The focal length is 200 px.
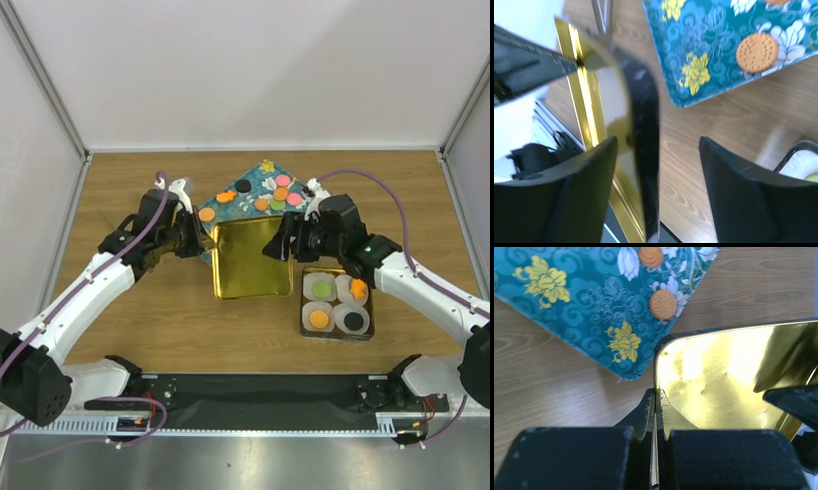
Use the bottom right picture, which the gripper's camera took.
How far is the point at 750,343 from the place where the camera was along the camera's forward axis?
173mm

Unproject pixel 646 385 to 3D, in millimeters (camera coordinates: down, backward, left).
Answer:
(26, -339, 19)

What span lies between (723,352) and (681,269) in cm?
23.5

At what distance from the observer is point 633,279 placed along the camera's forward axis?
0.301m

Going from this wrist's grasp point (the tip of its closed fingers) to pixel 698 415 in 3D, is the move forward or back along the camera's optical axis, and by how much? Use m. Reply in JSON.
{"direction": "forward", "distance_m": 0.039}

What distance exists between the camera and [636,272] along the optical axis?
0.990 ft

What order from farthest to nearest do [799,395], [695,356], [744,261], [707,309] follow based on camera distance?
[744,261] → [707,309] → [799,395] → [695,356]

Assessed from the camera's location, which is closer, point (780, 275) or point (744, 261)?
point (744, 261)

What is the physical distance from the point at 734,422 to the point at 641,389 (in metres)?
0.166

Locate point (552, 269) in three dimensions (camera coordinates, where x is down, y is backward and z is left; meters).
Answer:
(-0.128, -0.249, 0.134)

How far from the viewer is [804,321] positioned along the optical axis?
18.0 cm

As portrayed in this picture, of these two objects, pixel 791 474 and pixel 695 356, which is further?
pixel 695 356

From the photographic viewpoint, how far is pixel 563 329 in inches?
10.40

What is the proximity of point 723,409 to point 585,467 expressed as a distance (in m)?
0.186

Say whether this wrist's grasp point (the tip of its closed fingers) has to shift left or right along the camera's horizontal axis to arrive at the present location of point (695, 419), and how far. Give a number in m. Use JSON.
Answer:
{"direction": "right", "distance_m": 0.038}

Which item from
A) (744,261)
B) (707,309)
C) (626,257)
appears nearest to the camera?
(626,257)

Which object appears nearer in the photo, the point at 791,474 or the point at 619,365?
the point at 791,474

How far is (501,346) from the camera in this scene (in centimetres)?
23.7

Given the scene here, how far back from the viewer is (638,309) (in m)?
0.312

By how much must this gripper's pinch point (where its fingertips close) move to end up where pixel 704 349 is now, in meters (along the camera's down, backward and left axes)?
(-0.035, -0.009, -0.039)

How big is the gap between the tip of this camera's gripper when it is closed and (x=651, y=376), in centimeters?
19.2

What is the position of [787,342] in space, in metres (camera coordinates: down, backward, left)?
(-0.027, -0.185, -0.123)

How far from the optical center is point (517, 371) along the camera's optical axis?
0.813 feet

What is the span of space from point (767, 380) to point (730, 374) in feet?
0.171

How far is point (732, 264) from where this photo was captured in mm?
399

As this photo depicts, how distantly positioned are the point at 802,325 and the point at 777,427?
13.6 cm

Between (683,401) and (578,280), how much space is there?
0.713 feet
